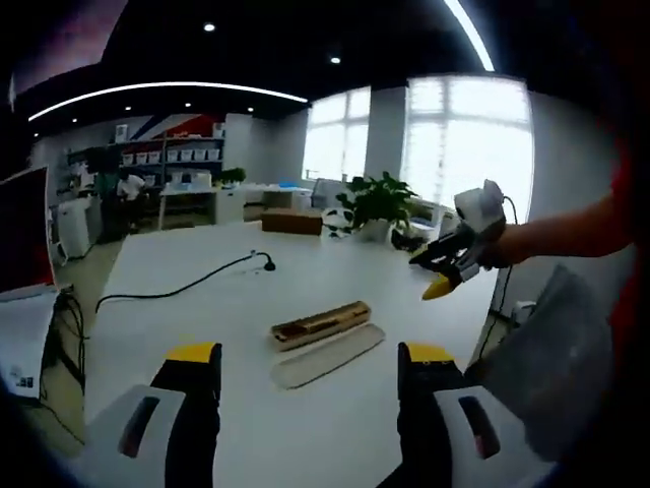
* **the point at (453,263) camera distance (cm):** 27.7
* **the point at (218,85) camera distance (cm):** 297.4
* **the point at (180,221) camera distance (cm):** 356.3
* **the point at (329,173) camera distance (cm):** 399.2
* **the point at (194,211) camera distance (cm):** 436.9
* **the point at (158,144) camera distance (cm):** 392.1
